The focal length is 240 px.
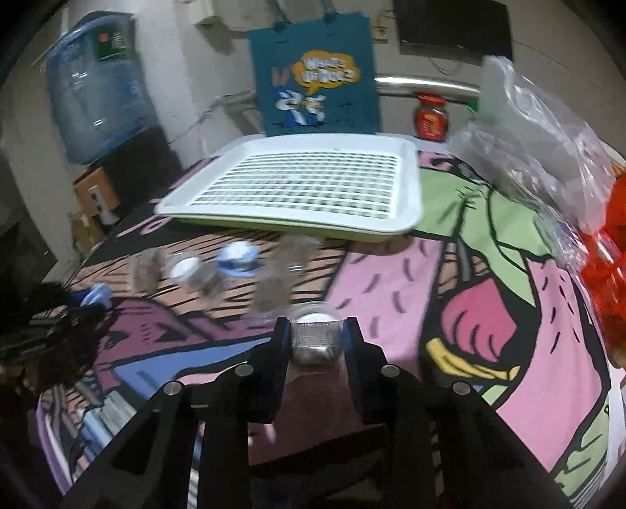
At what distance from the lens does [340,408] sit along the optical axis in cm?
11.9

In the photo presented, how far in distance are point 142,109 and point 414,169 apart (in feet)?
2.07

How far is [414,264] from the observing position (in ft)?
0.62

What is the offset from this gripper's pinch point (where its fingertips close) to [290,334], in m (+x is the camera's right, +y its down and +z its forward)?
(-0.013, -0.002, -0.017)

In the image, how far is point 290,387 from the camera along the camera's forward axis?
13.3cm

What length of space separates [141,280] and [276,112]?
0.46m

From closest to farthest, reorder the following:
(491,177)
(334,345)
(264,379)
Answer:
(264,379), (334,345), (491,177)

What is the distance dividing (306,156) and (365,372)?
14.28 inches

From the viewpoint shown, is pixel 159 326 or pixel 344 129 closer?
pixel 159 326

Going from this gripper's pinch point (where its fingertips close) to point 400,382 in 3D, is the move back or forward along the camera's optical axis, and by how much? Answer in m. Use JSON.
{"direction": "back", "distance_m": 0.062}

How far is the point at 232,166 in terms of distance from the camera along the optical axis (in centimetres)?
38.7

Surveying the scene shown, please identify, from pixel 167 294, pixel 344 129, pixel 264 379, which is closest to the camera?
pixel 264 379

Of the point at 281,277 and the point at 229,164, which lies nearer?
the point at 281,277

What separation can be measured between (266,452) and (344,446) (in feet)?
0.14

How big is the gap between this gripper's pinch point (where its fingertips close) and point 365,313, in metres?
0.05

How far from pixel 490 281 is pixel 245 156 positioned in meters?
0.43

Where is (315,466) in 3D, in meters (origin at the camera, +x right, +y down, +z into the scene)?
(0.001, 0.109, 0.094)

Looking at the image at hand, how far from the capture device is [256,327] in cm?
16.9

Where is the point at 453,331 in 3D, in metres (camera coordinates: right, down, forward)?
(0.095, 0.047, 0.141)

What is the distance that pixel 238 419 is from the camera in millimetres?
53

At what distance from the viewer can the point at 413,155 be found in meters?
0.28

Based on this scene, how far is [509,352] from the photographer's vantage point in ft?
0.39

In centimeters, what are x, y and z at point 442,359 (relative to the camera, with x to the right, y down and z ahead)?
(8.1, 6.2, 12.9)

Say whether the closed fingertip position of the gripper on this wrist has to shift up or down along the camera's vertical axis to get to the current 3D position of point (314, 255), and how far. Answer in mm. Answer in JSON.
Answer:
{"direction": "up", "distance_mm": 43}

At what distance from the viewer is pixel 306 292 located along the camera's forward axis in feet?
0.61

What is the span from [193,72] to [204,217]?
0.52 meters

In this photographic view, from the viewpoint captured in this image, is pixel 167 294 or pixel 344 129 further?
pixel 344 129
